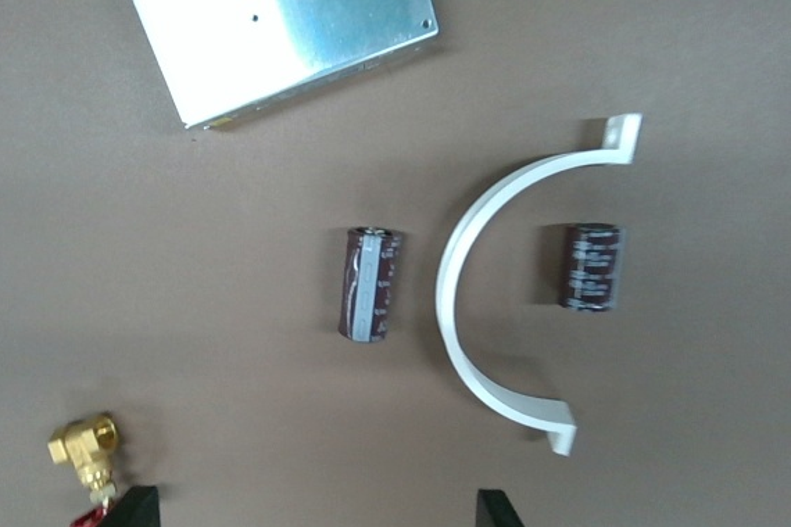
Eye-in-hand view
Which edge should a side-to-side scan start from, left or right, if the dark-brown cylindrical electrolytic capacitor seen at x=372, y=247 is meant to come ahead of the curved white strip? left
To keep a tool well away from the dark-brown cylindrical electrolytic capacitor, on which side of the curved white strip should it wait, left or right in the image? right
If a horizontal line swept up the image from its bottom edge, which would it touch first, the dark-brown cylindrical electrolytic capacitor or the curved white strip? the curved white strip
